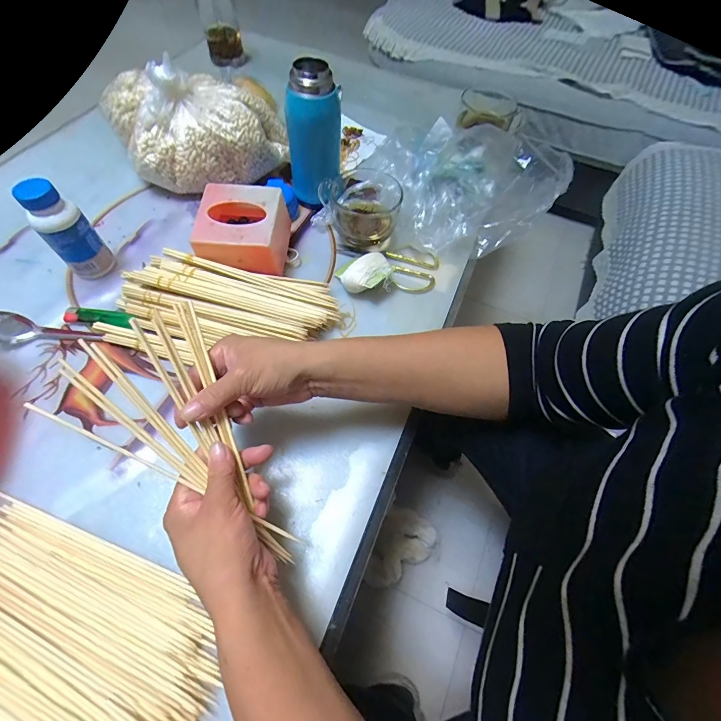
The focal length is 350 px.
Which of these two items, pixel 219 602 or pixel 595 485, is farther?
pixel 595 485

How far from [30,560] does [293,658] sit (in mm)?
282

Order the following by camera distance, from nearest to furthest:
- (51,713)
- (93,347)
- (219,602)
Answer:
(219,602) < (51,713) < (93,347)

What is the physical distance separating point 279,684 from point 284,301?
1.250ft

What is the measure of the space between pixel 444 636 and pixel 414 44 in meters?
1.99

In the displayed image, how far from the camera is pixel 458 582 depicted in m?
0.73

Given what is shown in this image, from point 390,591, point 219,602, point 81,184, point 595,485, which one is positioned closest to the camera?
point 219,602

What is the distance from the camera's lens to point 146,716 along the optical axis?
28.3 centimetres

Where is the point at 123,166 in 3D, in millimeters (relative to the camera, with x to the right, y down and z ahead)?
(-429, -351, 632)

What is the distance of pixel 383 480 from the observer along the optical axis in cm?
39.6

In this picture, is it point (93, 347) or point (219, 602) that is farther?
point (93, 347)

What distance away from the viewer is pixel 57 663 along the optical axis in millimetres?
292

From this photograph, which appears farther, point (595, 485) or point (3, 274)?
point (3, 274)

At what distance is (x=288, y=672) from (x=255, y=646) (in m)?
0.03

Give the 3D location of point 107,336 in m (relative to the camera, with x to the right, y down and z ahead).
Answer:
(-0.328, -0.031, 0.453)

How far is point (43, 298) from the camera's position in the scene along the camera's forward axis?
0.49 metres

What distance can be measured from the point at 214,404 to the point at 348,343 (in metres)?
0.13

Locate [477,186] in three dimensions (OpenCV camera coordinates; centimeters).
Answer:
(19.9, -29.6, 59.3)

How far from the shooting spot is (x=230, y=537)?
10.09 inches

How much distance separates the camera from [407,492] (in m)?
0.79

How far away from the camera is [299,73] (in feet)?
1.52

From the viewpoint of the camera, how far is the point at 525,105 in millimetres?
1078

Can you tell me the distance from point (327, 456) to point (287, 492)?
0.191 ft
